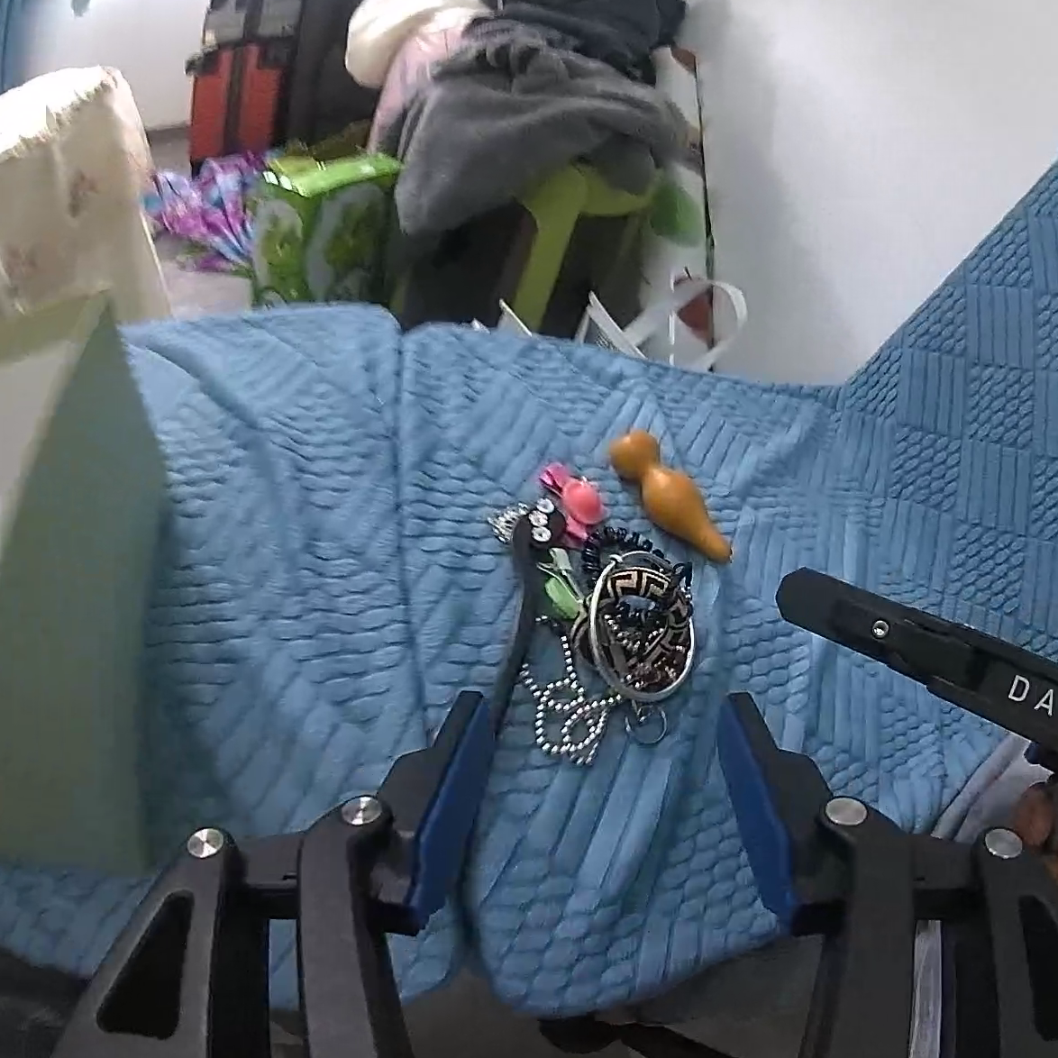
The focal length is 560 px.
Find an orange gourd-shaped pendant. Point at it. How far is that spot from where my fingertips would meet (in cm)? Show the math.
Where the fingertips would meet: pixel (604, 703), depth ≈ 13.1 cm
Orange gourd-shaped pendant: pixel (673, 504), depth ≈ 28.3 cm
Ahead = object depth - fingertip depth = 28.3 - 13.1 = 15.2 cm
Right of the fingertips ≈ 3.5 cm
Down from the fingertips ≈ -6.3 cm
Distance = sqrt(ahead^2 + right^2 + down^2) = sqrt(15.2^2 + 3.5^2 + (-6.3)^2) = 16.8 cm
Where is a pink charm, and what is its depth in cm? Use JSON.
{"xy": [574, 500], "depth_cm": 26.8}
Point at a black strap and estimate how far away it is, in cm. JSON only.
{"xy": [520, 623], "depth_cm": 22.4}
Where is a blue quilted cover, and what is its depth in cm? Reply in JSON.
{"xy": [276, 512], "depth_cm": 21.6}
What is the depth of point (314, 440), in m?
0.243
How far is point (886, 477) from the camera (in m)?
0.410
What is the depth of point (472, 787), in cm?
10.1
